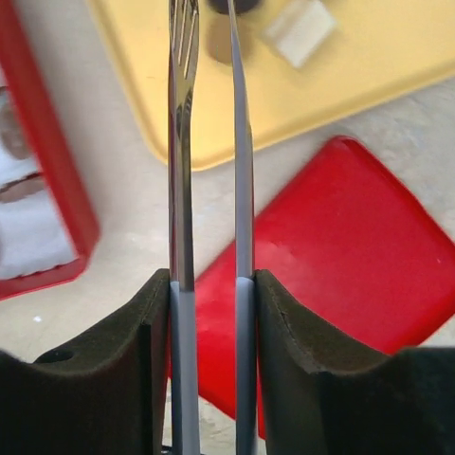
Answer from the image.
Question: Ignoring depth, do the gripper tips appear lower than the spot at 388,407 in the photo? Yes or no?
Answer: no

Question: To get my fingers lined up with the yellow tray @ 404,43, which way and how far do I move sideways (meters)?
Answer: 0.134 metres right

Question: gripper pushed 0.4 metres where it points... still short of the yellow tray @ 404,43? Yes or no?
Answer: no

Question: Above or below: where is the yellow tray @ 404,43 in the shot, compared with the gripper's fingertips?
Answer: above

